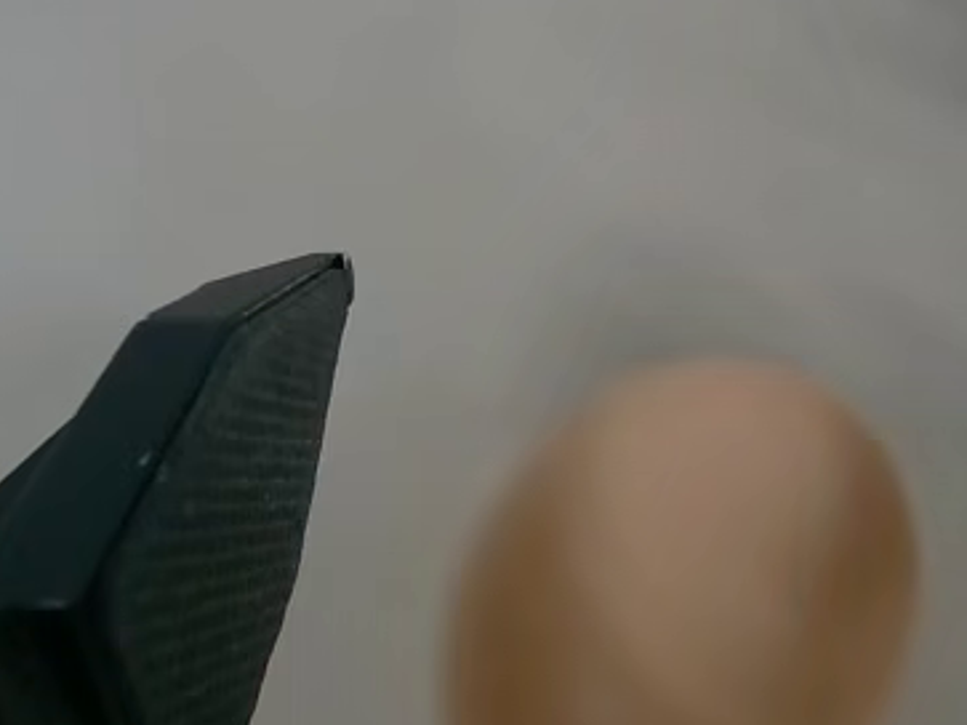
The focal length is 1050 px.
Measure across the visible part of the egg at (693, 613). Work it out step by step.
Physical span ≈ 4.1 cm
Endpoints: (456, 613), (912, 613)
Apparent span = 912 − 456 = 456 px
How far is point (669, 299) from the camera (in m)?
0.133
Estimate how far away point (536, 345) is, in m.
0.123
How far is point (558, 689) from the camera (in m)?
0.083
